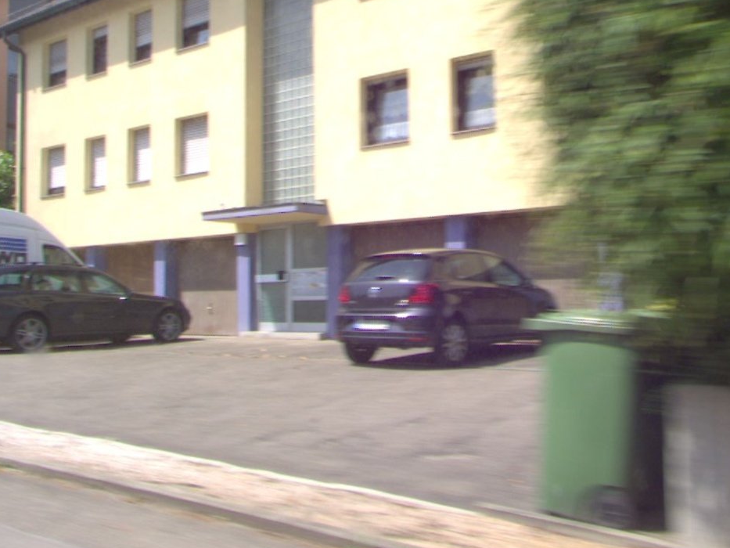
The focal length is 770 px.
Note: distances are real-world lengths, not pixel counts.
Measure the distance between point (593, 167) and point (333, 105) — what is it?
12.4 metres

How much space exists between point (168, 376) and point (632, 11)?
307 inches

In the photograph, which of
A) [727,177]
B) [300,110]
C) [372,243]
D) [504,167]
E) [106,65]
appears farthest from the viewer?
[106,65]

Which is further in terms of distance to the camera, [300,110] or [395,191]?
[300,110]

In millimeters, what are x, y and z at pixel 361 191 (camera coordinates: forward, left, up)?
(14421, 38, 1491)

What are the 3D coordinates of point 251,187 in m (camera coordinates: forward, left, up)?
(16.44, 2.37, 1.77)

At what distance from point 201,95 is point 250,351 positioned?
6.92m

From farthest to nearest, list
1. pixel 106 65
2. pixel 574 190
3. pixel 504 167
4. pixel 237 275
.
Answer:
pixel 106 65
pixel 237 275
pixel 504 167
pixel 574 190

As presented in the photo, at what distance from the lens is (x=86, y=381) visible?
9.21 meters

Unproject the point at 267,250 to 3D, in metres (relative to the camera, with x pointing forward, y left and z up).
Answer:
(16.77, 2.09, 0.50)

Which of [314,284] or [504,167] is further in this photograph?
[314,284]

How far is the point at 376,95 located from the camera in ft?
48.0

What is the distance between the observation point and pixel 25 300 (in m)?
13.5

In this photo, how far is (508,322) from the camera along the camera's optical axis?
10.2m

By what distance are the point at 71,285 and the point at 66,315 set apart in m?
0.60

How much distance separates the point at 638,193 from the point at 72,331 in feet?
42.5

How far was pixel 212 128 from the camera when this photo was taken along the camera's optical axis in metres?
17.1

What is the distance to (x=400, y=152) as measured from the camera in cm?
1390

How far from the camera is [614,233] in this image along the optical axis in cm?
310

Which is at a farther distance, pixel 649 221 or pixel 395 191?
pixel 395 191

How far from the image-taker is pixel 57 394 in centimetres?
815

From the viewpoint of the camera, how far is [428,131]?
44.3ft

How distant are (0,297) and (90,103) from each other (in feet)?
26.9
